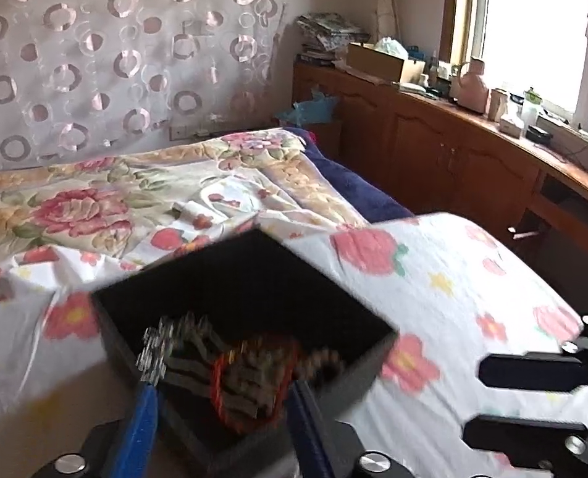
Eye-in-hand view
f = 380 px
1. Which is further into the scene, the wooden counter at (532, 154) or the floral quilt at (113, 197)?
the wooden counter
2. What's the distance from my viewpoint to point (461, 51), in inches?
approx. 68.1 inches
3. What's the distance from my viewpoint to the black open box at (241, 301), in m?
approx. 0.266 meters
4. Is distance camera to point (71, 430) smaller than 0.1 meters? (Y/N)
N
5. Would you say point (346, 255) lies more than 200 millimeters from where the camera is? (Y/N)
Y
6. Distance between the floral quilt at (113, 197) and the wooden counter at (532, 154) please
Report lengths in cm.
approx. 135.2 centimeters
